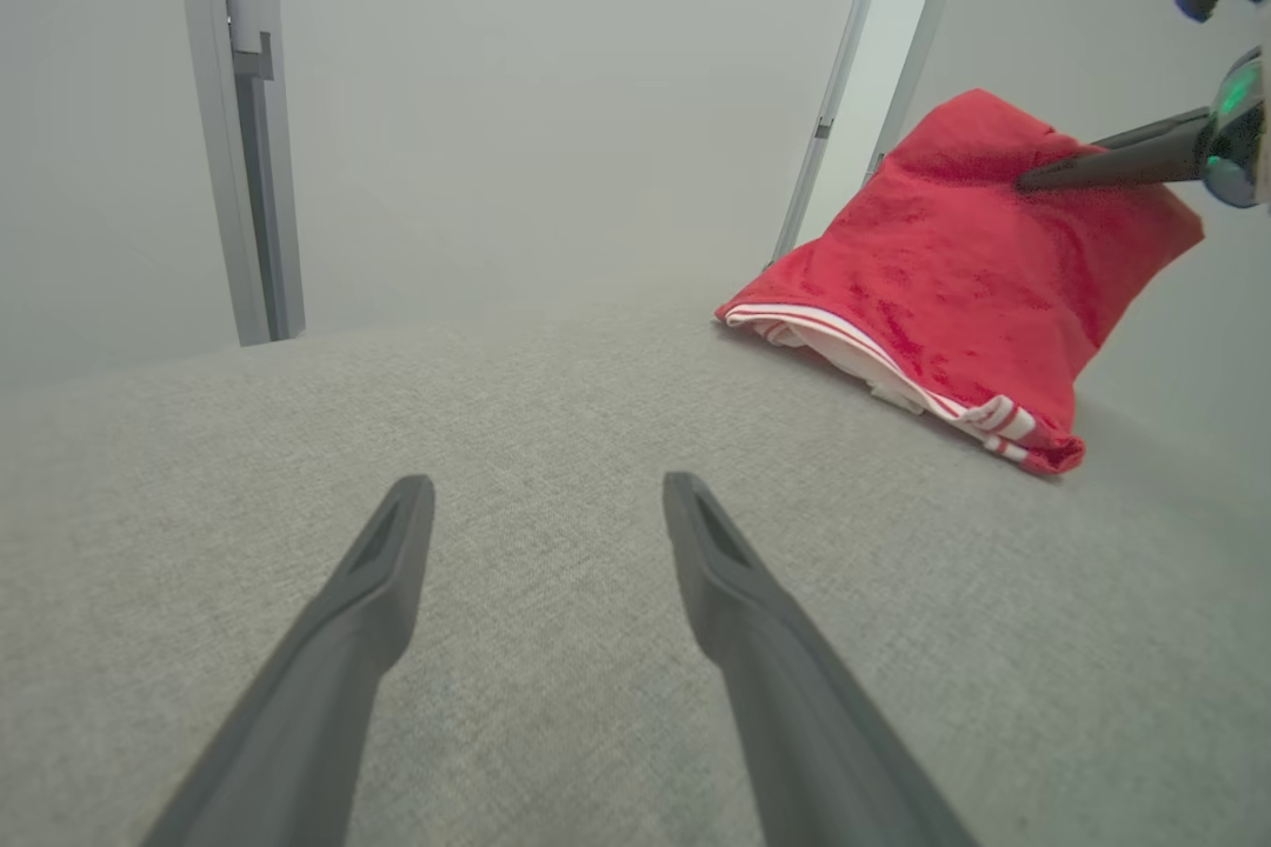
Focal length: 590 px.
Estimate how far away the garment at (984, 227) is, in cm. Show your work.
Actual size ≈ 17.1 cm
Endpoints: (891, 400), (1042, 121)
Size in pixels = √((1042 - 891)² + (400 - 121)²) = 317 px
Distance = focal length × actual size / size in pixels = 590 × 17.1 / 317 = 31.8 cm
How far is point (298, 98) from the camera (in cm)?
50.8
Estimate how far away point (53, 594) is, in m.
0.149
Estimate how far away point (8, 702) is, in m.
0.123
